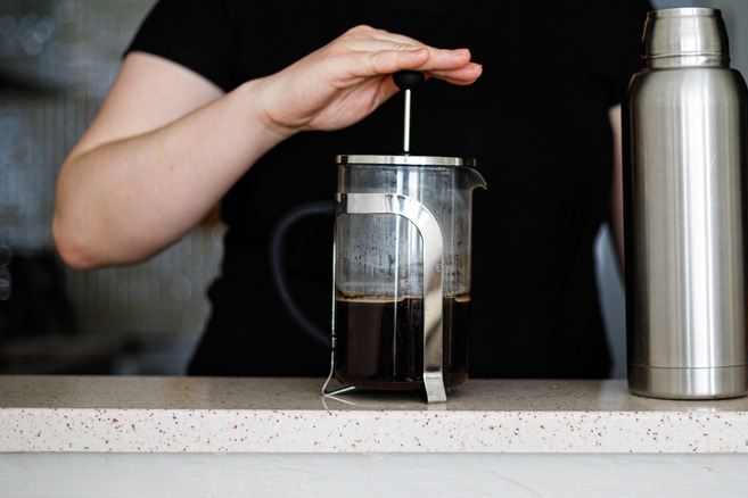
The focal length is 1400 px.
The metal plunger rod seen at <408, 88> has a width of 0.5 centimeters.
The french press is approximately 15.0 centimeters in width.
The physical length of the thermos cap comes to roughly 6.3 centimeters.
The Euclidean distance from the thermos cap seen at <685, 36> to the stainless steel thermos seen at <688, 213> measures 13.4 centimeters.
